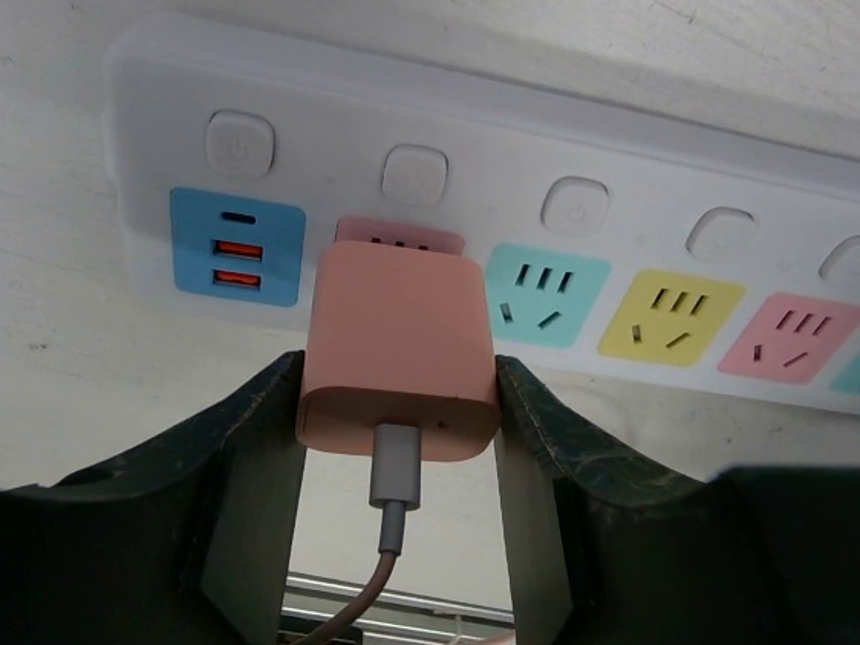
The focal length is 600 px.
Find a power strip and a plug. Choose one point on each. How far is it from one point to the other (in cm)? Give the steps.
Power strip: pixel (652, 249), depth ≈ 16.3 cm
Plug: pixel (400, 346), depth ≈ 13.7 cm
Offset across the image ≈ 7.2 cm
Depth offset = 16.3 - 13.7 = 2.6 cm
Distance = √(offset across the image² + depth offset²) = √(7.2² + 2.6²) = 7.7 cm
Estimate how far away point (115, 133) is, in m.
0.144
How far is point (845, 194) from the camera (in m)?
0.153
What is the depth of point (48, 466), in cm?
27.1
